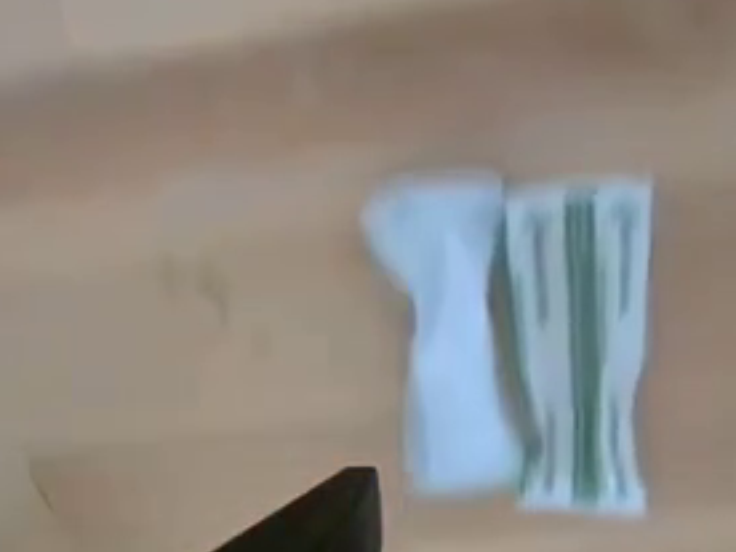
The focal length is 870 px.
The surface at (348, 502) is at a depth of 9.3 centimetres.
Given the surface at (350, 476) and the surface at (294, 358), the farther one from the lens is the surface at (294, 358).
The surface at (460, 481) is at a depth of 21.9 centimetres.
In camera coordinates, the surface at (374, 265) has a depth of 20.0 centimetres.
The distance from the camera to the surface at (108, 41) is 18.7 centimetres.
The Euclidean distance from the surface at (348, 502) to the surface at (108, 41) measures 12.8 centimetres.
